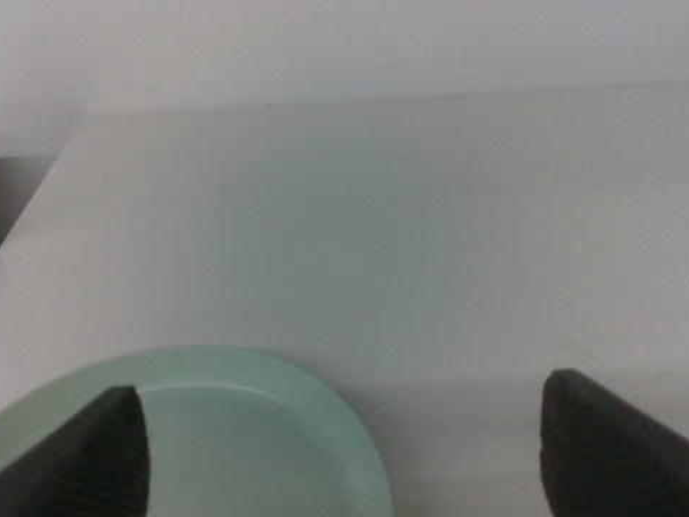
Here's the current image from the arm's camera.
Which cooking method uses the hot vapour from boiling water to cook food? Steaming
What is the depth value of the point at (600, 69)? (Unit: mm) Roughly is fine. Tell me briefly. Looks like 622 mm.
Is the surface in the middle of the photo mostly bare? Yes, the middle of the surface is mostly bare.
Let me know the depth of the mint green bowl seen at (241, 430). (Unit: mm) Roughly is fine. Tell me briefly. It's 293 mm away.
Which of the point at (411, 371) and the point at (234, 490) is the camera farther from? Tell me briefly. The point at (411, 371) is deeper.
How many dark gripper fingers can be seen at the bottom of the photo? Two
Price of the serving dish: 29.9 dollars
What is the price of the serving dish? The serving dish costs 29.9 dollars.
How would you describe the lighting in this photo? Dim and dull
